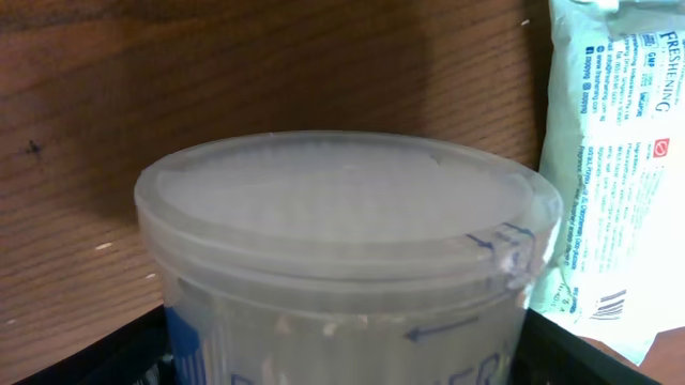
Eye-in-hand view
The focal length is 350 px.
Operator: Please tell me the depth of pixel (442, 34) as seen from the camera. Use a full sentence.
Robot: The camera sees pixel (442, 34) at a depth of 104mm.
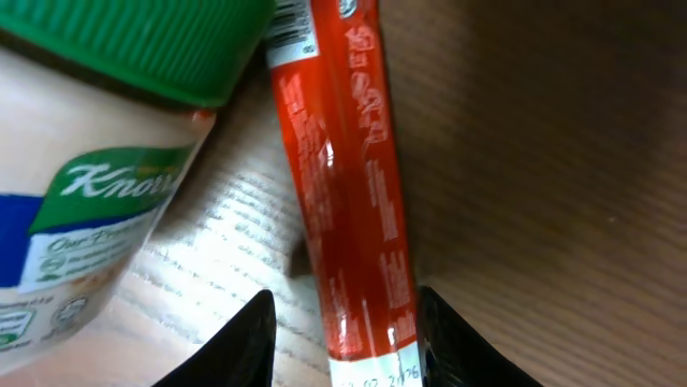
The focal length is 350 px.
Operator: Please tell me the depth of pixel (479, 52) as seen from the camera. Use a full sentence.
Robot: The camera sees pixel (479, 52) at a depth of 94mm.
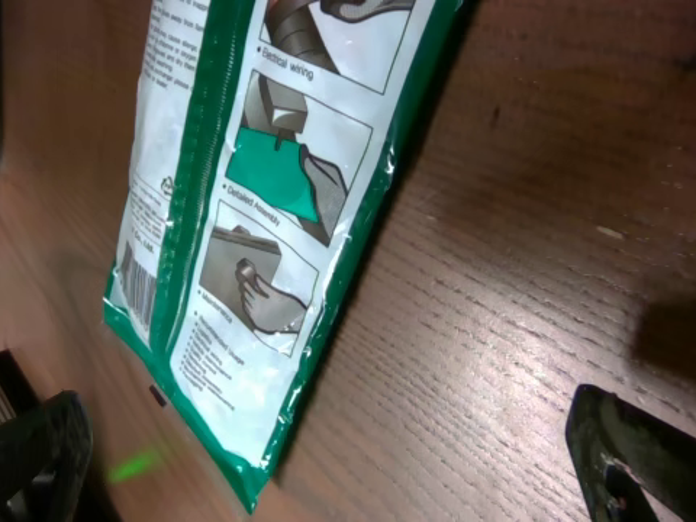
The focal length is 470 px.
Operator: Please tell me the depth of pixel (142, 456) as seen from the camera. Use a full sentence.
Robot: The camera sees pixel (142, 456) at a depth of 288mm.
